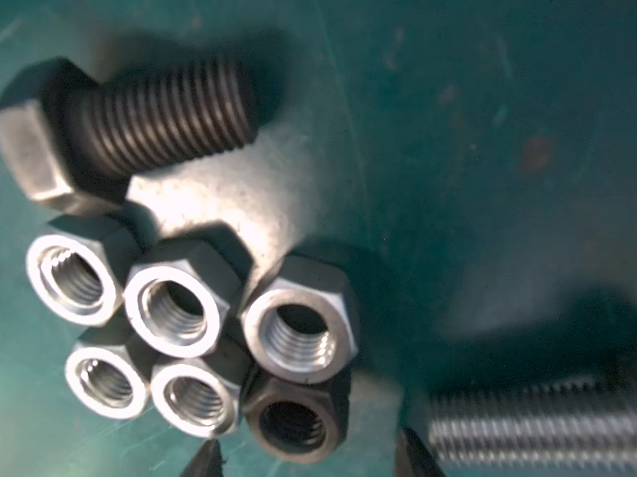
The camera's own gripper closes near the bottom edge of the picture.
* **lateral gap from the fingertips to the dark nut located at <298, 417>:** 3 mm left
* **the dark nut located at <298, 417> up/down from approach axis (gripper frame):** 17 mm up
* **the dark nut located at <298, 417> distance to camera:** 89 mm
